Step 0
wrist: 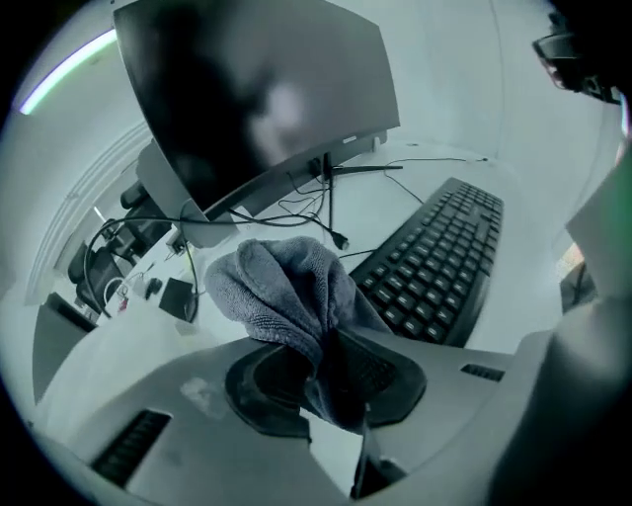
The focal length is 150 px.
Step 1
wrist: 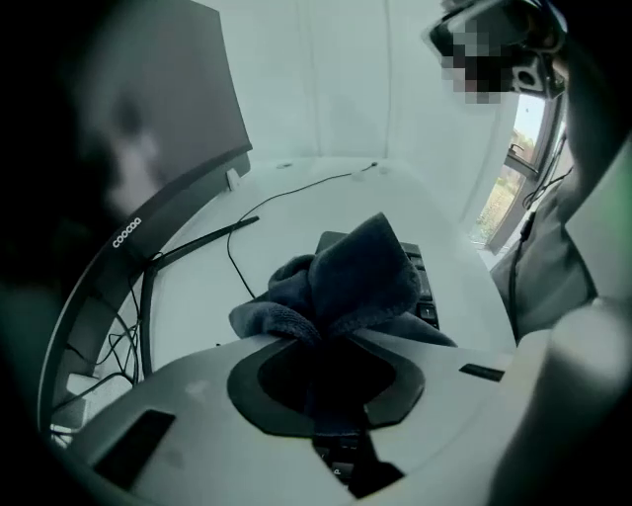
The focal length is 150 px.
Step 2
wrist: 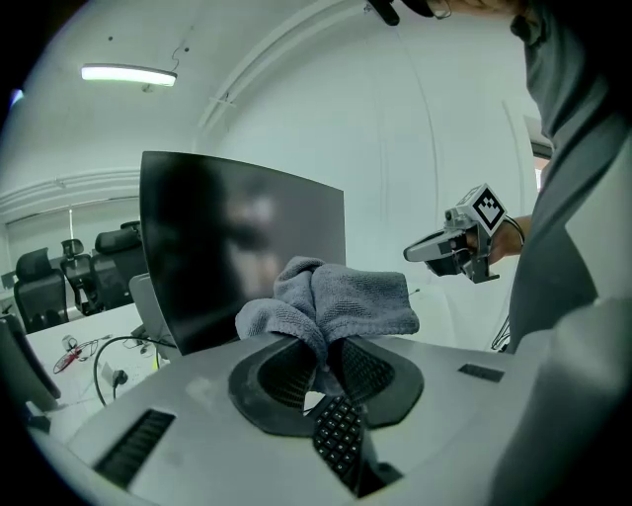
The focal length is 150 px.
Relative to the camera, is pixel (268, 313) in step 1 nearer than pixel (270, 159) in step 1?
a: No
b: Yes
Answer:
b: Yes
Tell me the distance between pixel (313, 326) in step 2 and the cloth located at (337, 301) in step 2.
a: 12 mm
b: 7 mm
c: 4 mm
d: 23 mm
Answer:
d: 23 mm
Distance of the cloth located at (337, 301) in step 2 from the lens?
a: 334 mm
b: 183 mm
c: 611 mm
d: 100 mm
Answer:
d: 100 mm
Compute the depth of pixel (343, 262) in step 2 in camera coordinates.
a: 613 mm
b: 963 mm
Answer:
a: 613 mm
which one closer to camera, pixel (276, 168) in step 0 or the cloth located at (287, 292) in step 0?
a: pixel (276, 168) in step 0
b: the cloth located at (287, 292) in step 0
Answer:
b: the cloth located at (287, 292) in step 0
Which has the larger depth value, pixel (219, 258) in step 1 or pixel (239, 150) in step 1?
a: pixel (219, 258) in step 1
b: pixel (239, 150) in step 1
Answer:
b: pixel (239, 150) in step 1
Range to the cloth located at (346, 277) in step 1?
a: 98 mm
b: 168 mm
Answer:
a: 98 mm
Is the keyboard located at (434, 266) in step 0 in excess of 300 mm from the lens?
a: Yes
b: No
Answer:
b: No
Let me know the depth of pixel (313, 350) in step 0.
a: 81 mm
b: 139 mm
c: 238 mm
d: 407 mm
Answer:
a: 81 mm
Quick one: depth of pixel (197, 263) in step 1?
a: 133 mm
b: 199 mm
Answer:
b: 199 mm
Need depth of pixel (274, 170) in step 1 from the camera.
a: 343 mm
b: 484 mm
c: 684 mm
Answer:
b: 484 mm
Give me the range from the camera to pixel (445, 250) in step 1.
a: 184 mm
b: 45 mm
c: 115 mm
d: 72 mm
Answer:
a: 184 mm
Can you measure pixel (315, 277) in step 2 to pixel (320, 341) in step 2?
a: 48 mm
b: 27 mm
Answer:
a: 48 mm
